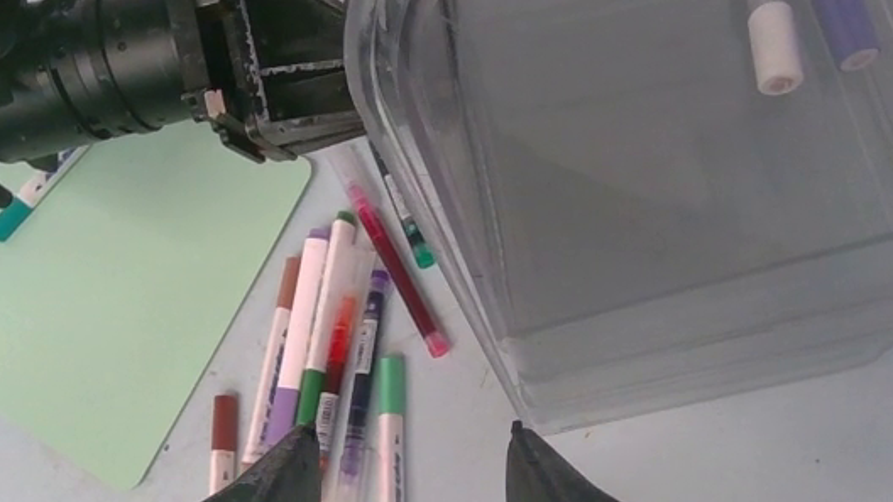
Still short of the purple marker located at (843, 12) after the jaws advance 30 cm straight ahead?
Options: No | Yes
No
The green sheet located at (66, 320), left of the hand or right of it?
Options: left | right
left
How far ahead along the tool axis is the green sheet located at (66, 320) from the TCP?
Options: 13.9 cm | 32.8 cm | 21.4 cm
21.4 cm
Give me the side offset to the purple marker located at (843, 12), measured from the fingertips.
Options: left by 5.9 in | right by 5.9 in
right by 5.9 in
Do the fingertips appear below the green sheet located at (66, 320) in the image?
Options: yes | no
yes
